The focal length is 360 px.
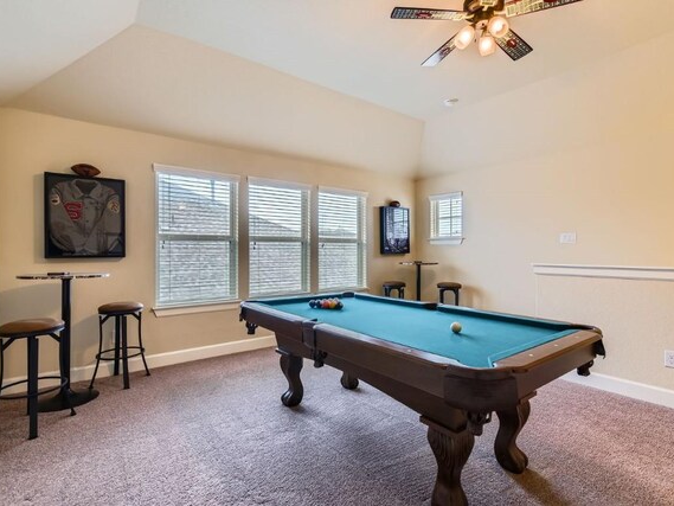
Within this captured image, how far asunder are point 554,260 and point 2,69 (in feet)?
17.5

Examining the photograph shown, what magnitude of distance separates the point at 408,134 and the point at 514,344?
3.83 meters

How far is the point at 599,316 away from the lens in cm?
342

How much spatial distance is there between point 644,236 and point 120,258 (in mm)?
5164

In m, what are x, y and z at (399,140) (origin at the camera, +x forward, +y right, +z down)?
(5.07, 0.88, -1.58)

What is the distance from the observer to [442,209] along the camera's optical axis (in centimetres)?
559

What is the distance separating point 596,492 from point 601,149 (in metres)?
3.33

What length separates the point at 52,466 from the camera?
207 centimetres

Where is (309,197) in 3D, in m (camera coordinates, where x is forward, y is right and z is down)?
(4.86, -0.37, -0.75)

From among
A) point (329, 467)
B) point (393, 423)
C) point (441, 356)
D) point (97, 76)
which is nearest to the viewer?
point (441, 356)

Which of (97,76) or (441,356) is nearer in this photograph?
(441,356)

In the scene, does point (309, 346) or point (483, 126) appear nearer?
point (309, 346)

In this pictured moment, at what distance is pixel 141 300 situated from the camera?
12.2 feet

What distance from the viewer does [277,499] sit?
180 cm

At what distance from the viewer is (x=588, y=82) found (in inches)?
134

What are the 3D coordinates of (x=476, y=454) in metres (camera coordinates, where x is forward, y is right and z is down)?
(2.21, 0.85, 1.23)

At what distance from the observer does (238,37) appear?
117 inches

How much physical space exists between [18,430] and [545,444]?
355 cm

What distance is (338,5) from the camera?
101 inches

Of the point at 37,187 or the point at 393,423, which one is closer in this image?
the point at 393,423

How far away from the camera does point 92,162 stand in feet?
11.3

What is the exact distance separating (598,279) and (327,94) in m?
3.33

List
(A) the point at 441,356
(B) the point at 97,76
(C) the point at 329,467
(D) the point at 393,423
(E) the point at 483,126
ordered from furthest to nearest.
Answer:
(E) the point at 483,126, (B) the point at 97,76, (D) the point at 393,423, (C) the point at 329,467, (A) the point at 441,356
